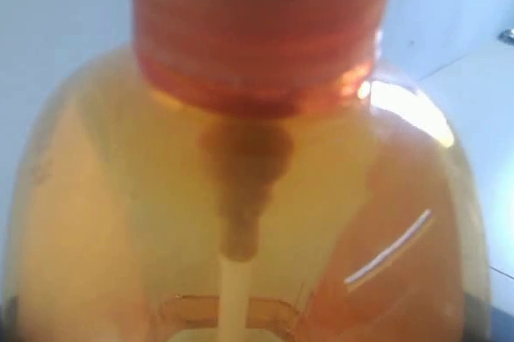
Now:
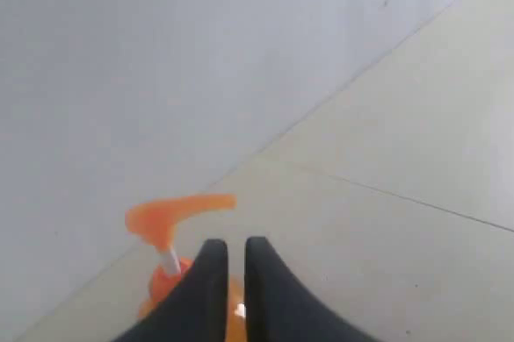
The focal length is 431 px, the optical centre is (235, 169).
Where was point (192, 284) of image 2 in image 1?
on the gripper
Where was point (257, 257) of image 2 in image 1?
on the gripper
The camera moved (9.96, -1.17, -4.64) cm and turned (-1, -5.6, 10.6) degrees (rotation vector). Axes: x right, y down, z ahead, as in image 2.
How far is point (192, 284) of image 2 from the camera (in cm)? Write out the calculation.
Match in image 1: it moves with the camera, so can't triangulate
Estimated depth ~ 9.7 cm
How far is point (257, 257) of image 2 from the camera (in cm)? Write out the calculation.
Match in image 1: it moves with the camera, so can't triangulate
Estimated depth ~ 11.1 cm
